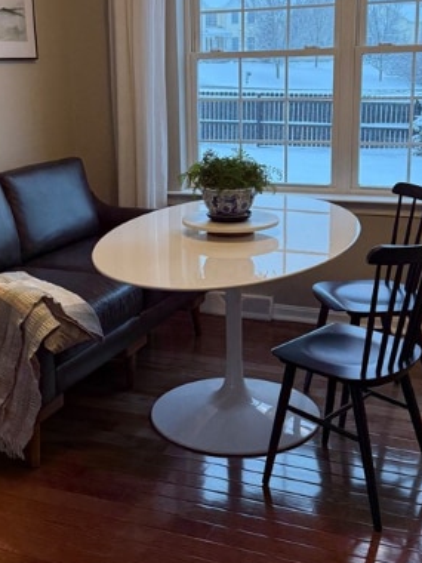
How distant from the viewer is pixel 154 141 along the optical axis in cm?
420

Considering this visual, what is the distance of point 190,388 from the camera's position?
3299 mm

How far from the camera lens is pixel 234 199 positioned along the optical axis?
2.85 meters

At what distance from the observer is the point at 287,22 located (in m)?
4.08

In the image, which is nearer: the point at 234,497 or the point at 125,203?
the point at 234,497

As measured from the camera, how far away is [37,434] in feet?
9.06

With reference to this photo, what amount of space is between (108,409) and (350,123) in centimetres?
200

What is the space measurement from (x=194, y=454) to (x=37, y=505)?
1.99 feet

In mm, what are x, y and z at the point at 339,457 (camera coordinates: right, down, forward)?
(463, 630, 2848)

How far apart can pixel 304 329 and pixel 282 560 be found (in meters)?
1.96

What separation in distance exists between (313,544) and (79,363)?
42.8 inches

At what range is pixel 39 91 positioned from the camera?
415 centimetres

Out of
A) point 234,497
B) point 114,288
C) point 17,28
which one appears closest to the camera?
point 234,497

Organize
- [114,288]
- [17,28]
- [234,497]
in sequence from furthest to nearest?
1. [17,28]
2. [114,288]
3. [234,497]

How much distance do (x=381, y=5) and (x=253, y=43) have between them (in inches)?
27.9

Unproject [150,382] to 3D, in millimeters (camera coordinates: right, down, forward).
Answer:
(-274, 450, 3468)

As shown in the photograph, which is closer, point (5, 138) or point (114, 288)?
point (114, 288)

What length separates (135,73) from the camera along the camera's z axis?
4.12 metres

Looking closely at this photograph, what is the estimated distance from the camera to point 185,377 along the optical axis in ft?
11.5

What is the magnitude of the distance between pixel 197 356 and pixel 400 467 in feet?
4.13

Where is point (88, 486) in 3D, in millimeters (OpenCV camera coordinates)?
(-422, 698, 2668)

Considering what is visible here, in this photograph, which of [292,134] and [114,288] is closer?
[114,288]

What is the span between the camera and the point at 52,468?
110 inches
